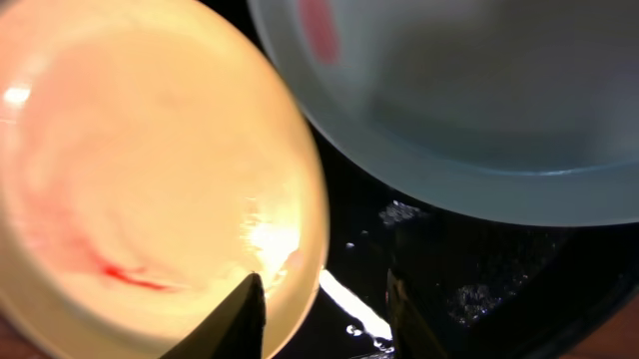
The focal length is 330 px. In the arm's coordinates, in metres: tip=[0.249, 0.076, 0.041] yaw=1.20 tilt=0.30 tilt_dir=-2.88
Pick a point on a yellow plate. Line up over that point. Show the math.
Yellow plate: at (150, 179)
Spot straight below the gripper: (337, 235)
Gap right in the picture: about -0.089 m
Gap up in the picture: about 0.022 m
Picture right, in the arm's axes = (cos(yaw), sin(yaw)) = (cos(1.20), sin(1.20)) = (0.362, 0.932)
Picture up, in the arm's axes = (-sin(yaw), cos(yaw)) = (-0.932, 0.362)
Move = gap right * picture right + gap up * picture up = -0.089 * (0.362, 0.932) + 0.022 * (-0.932, 0.362) = (-0.053, -0.075) m
Target = tip + move = (0.249, 0.076) + (-0.053, -0.075) = (0.196, 0.001) m
Distance to move = sqrt((-0.053)^2 + (-0.075)^2) = 0.092 m
Lined up before the move (within 0.02 m)? 0.092 >= 0.02, so no
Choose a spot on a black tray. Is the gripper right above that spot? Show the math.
Black tray: at (479, 269)
Spot straight below the gripper: (337, 235)
Gap right in the picture: about 0.060 m
Gap up in the picture: about -0.012 m
Picture right, in the arm's axes = (cos(yaw), sin(yaw)) = (cos(1.20), sin(1.20)) = (0.362, 0.932)
Picture up, in the arm's axes = (-sin(yaw), cos(yaw)) = (-0.932, 0.362)
Move = gap right * picture right + gap up * picture up = 0.060 * (0.362, 0.932) + (-0.012) * (-0.932, 0.362) = (0.033, 0.052) m
Target = tip + move = (0.249, 0.076) + (0.033, 0.052) = (0.282, 0.128) m
Distance to move = sqrt(0.033^2 + 0.052^2) = 0.062 m
Lined up (within 0.02 m)? 0.062 >= 0.02, so no
